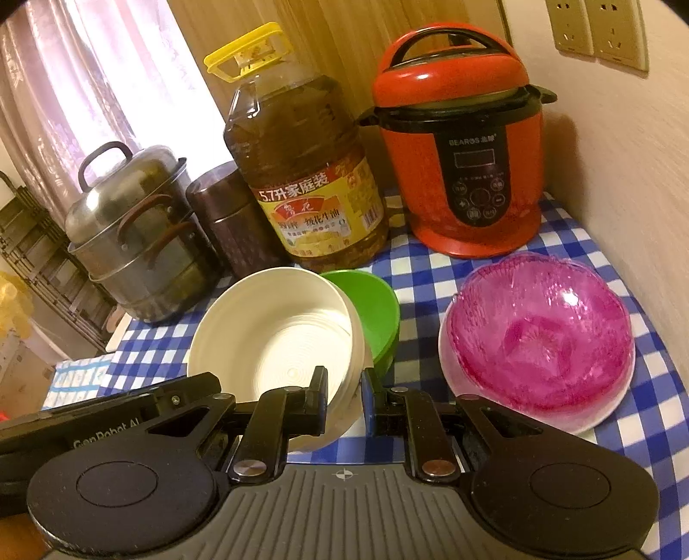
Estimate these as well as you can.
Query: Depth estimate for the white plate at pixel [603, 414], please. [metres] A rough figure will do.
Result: 0.19
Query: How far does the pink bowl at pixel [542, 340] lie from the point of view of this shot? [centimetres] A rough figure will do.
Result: 28
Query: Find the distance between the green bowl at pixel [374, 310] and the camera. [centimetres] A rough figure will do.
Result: 33
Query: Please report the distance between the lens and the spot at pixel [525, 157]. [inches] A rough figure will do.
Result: 12
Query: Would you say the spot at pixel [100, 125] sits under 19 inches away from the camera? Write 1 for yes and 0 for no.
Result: 0
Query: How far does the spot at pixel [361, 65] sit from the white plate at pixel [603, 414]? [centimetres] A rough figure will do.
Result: 54
